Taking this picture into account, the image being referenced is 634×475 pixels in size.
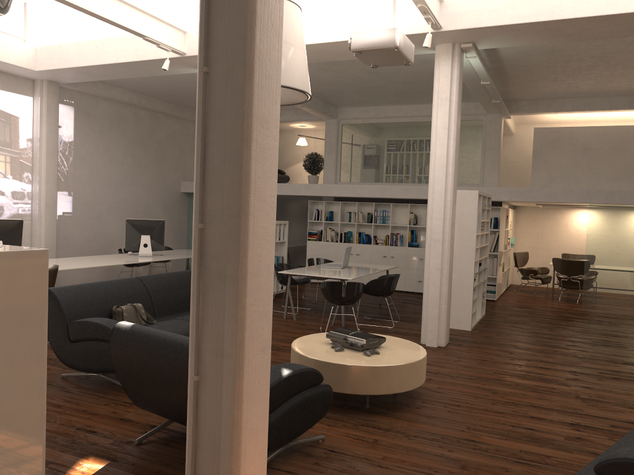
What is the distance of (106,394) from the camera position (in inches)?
246

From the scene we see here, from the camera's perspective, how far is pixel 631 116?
16.1 meters

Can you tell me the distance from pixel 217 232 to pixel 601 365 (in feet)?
24.2

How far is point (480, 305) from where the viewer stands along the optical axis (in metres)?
11.9

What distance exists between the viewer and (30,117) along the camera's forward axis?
42.3ft

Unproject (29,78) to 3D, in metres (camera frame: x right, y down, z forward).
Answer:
(-6.67, -3.70, 12.74)

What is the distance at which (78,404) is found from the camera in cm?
592

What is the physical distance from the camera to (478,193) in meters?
10.5

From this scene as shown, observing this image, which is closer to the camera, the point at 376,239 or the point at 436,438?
the point at 436,438

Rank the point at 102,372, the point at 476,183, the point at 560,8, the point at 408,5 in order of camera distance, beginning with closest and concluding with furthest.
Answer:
the point at 102,372, the point at 560,8, the point at 408,5, the point at 476,183

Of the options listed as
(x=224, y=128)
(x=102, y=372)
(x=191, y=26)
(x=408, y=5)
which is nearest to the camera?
(x=224, y=128)

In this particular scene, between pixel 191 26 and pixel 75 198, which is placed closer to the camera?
pixel 191 26

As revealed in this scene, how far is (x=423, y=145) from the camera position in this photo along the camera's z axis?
51.7 feet

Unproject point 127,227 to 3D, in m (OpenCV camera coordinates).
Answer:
(-4.44, -0.24, 12.88)

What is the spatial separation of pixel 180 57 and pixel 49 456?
7.84 m

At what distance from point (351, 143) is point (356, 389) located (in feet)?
38.6

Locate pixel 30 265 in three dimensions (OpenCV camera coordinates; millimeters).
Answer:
(-1533, 147, 2932)

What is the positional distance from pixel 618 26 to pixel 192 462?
8077 millimetres

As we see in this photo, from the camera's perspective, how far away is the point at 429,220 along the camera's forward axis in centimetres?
920

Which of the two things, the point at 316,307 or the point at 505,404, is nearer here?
the point at 505,404

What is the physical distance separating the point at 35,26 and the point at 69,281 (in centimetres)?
622

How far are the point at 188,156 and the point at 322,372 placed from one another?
1378cm

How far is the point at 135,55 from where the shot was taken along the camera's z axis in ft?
35.3
